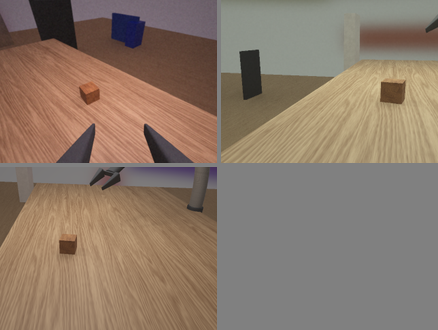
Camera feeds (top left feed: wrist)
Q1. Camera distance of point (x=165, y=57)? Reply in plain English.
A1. 2495 mm.

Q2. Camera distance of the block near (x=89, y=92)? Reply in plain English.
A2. 377 mm.

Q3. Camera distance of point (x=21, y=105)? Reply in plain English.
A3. 393 mm.

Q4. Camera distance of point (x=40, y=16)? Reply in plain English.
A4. 1700 mm.

